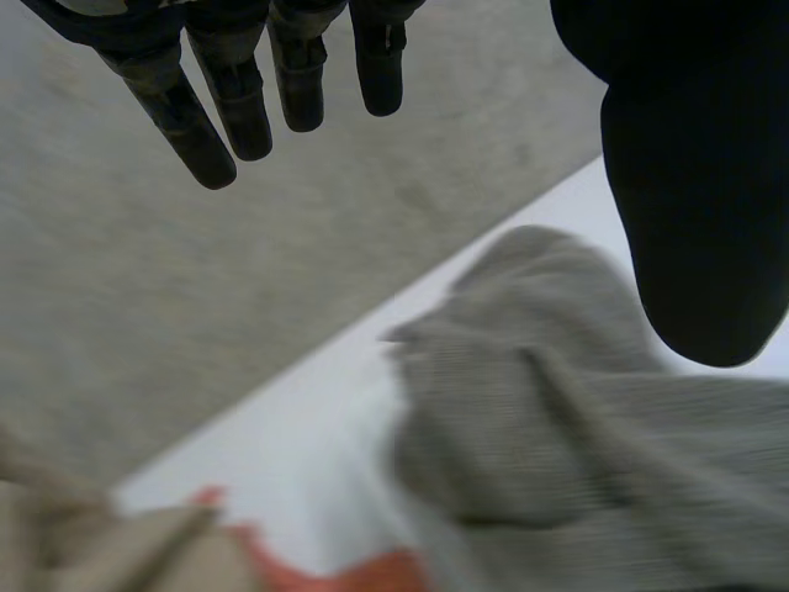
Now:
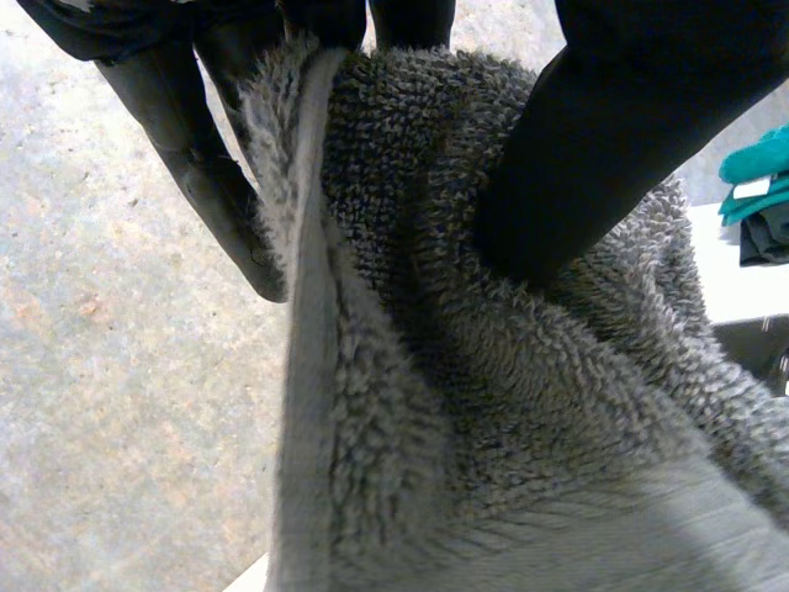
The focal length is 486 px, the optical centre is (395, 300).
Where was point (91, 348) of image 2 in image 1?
[69, 126]
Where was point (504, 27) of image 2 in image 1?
out of view
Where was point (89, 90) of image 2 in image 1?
out of view
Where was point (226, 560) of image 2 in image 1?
[224, 389]
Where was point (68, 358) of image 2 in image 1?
[42, 134]
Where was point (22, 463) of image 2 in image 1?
out of view
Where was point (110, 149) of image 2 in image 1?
out of view
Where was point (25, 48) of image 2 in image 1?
out of view
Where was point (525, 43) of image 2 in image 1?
out of view
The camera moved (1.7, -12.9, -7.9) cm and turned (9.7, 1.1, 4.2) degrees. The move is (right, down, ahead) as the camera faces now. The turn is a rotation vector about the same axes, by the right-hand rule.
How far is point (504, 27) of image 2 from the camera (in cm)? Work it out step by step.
In image 1: out of view, so can't triangulate
Depth by eye ~ 74.3 cm
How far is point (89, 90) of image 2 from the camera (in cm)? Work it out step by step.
In image 1: out of view, so can't triangulate
Depth by eye ~ 57.7 cm
